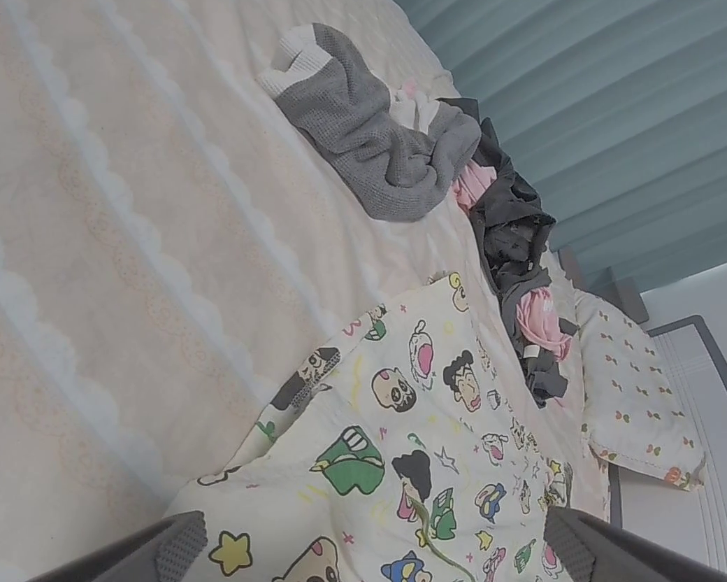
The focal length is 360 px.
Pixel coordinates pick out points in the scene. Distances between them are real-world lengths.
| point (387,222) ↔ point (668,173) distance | 151 centimetres |
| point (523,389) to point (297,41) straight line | 51 centimetres |
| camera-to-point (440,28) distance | 124 centimetres |
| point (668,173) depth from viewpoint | 117 centimetres |
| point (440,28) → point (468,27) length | 10 centimetres |
